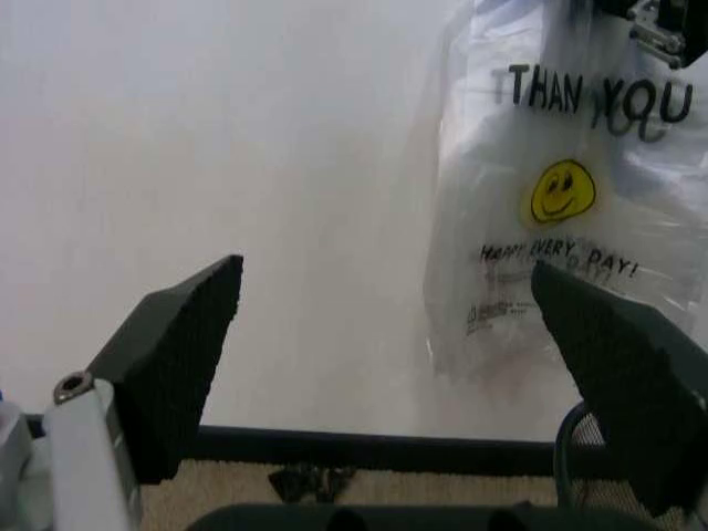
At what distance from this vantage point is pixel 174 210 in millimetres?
464

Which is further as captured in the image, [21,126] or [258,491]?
[258,491]

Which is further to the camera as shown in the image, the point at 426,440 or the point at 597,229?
the point at 426,440

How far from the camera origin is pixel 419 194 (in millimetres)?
461

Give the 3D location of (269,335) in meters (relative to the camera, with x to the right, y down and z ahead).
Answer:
(-0.118, 0.072, 0.516)

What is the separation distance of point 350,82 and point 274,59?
0.089 m

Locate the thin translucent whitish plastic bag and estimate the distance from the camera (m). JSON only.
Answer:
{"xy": [564, 210], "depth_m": 0.432}

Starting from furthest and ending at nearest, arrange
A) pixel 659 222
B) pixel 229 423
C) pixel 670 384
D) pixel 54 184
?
pixel 229 423 → pixel 54 184 → pixel 659 222 → pixel 670 384

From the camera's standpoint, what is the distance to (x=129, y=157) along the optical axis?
0.444 meters

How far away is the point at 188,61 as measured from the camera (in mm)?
415

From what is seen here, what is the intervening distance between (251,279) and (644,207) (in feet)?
1.530

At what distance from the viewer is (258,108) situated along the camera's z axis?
1.411 ft

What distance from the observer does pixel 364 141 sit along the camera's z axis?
0.442 metres

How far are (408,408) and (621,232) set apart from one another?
0.325 m

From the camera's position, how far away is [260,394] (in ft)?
1.784

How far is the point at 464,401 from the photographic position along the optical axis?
21.62 inches

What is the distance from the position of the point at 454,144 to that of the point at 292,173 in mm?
198

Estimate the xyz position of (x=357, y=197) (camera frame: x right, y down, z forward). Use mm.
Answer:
(8, -68, 461)
